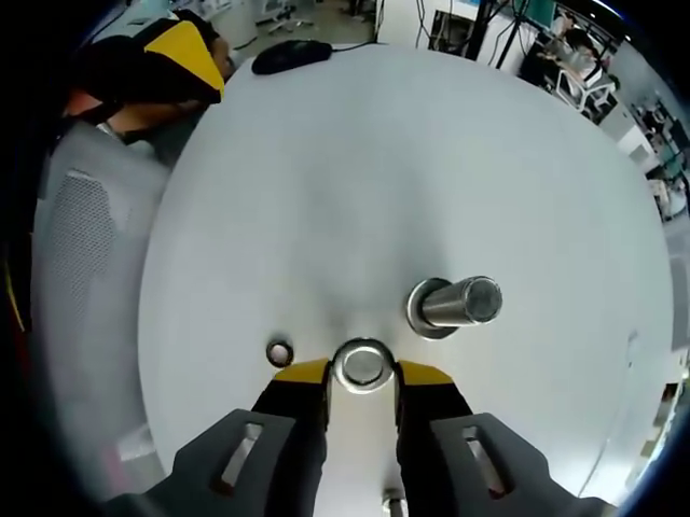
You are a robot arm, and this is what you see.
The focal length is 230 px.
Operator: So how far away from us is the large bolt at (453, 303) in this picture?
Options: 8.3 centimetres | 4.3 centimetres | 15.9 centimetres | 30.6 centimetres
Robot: 8.3 centimetres
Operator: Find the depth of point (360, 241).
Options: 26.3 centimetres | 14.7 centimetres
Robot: 14.7 centimetres
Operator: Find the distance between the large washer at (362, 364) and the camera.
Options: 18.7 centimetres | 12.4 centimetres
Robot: 12.4 centimetres
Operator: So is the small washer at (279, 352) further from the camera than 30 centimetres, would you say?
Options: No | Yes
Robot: No
